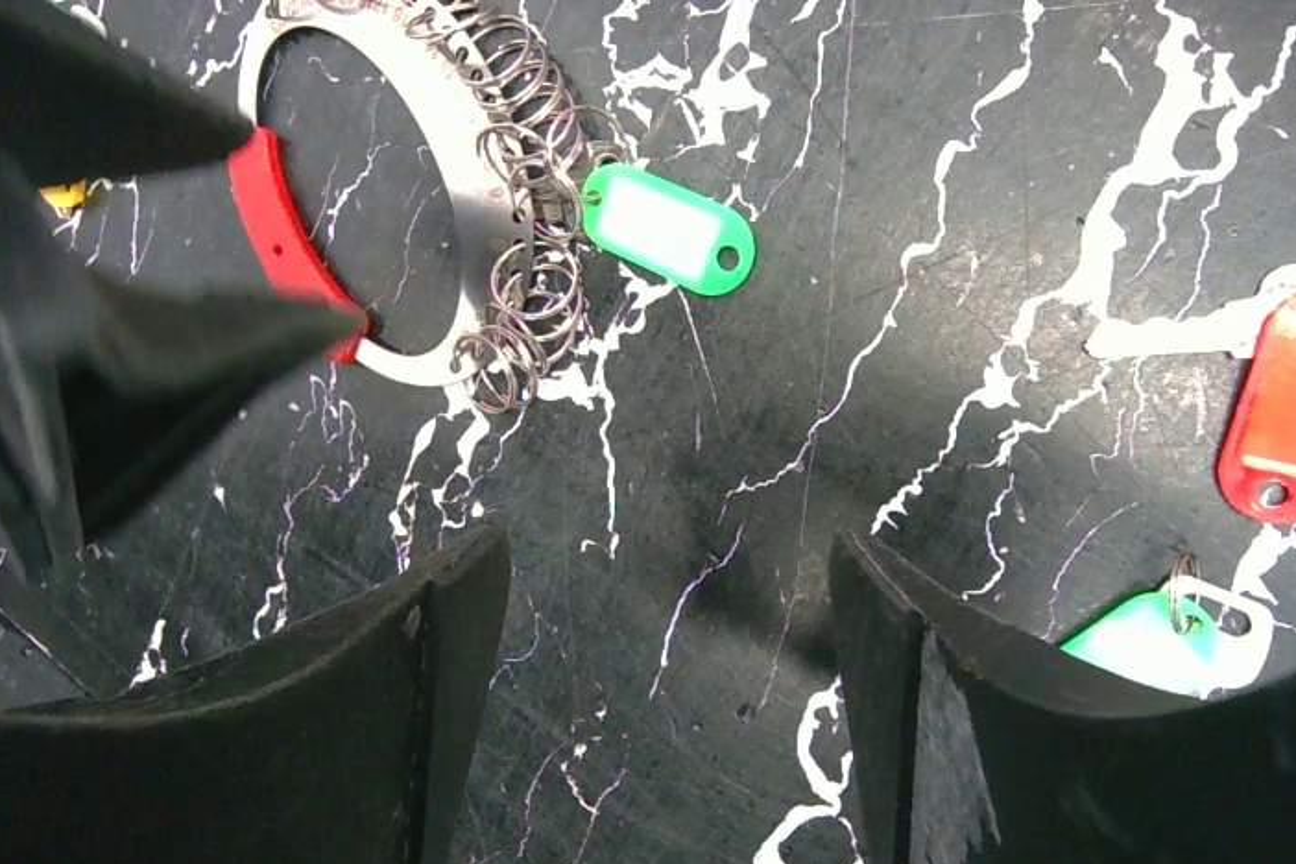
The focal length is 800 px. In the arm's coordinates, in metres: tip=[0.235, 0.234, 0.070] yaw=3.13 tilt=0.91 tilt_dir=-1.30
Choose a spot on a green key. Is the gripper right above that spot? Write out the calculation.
Green key: at (654, 222)
Spot straight below the gripper: (749, 517)
Offset right in the picture ≈ -0.022 m
Offset up in the picture ≈ 0.075 m
Picture right, in the arm's axes = (cos(yaw), sin(yaw)) = (cos(3.13), sin(3.13)) = (-1.000, 0.012)
Picture up, in the arm's axes = (-sin(yaw), cos(yaw)) = (-0.012, -1.000)
Move = offset right × picture right + offset up × picture up = -0.022 × (-1.000, 0.012) + 0.075 × (-0.012, -1.000) = (0.021, -0.075) m
Goal = tip + move = (0.235, 0.234) + (0.021, -0.075) = (0.256, 0.159) m
Distance to move = √(0.021² + (-0.075)²) = 0.078 m
Lined up (within 0.02 m)? 0.078 ≥ 0.02, so no
